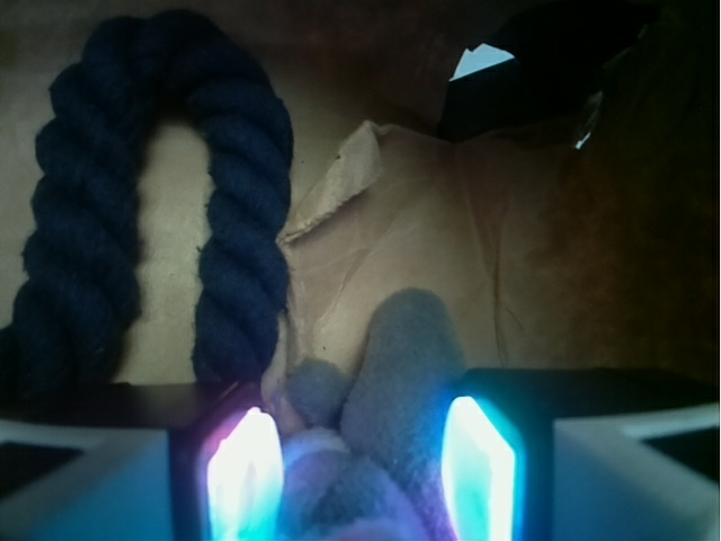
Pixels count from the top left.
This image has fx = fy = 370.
If I'm looking through this camera, how far away is point (345,289) in centimeters? 8.3 centimeters
Which of point (128,98) and point (487,67) is at the front, depth-wise? point (128,98)
From this vantage point, how far off is point (505,325) in centimeters? 9.2 centimeters
